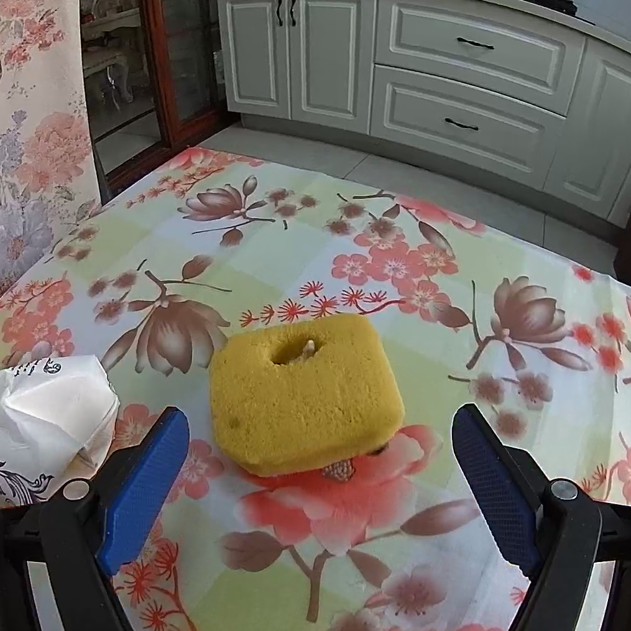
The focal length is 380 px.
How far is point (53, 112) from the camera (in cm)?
39.8
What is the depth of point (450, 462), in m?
0.14
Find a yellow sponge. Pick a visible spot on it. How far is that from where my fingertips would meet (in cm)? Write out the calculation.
Where the fingertips would meet: at (324, 418), depth ≈ 12.9 cm
Yellow sponge: at (289, 411), depth ≈ 12.9 cm
Ahead = object depth - fingertip depth = 12.9 - 12.9 = 0.0 cm
Right of the fingertips ≈ -1.2 cm
Down from the fingertips ≈ -0.3 cm
Total distance = sqrt(ahead^2 + right^2 + down^2) = sqrt(0.0^2 + (-1.2)^2 + (-0.3)^2) = 1.2 cm
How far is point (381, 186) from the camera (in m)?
1.40
